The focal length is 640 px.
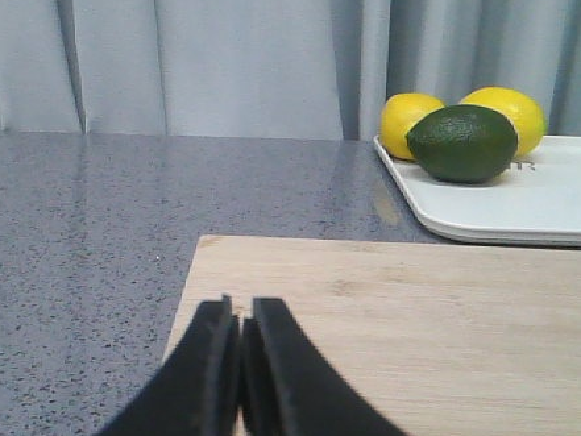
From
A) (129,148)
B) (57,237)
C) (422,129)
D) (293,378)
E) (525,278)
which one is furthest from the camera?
(129,148)

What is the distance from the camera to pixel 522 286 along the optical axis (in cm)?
34.9

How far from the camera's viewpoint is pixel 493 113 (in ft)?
1.760

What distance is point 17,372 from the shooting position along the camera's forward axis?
0.278 metres

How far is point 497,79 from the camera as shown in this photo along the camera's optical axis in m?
0.727

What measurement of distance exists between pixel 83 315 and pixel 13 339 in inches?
1.40

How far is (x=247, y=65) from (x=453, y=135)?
0.795 feet

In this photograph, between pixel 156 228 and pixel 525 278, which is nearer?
pixel 525 278

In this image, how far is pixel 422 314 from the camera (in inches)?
12.35

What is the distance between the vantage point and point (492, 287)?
1.132 ft

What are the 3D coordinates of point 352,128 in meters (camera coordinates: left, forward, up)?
(-0.068, 0.713, 0.098)

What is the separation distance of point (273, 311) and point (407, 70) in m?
0.636

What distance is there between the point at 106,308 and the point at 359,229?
0.193 m

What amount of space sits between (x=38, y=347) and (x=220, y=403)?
235 millimetres

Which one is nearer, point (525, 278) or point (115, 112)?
point (525, 278)

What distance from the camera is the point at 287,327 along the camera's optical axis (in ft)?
0.356

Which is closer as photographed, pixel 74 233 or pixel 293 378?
pixel 293 378

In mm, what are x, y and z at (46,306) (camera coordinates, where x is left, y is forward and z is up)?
(127, 331, -46)

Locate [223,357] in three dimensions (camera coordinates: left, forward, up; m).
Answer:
(0.010, 0.099, -0.021)

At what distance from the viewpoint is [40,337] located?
0.995 feet

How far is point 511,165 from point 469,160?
4.29 inches

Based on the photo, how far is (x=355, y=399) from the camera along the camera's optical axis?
8.4cm

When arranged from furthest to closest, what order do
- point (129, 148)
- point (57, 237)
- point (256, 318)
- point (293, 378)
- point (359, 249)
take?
1. point (129, 148)
2. point (57, 237)
3. point (359, 249)
4. point (256, 318)
5. point (293, 378)
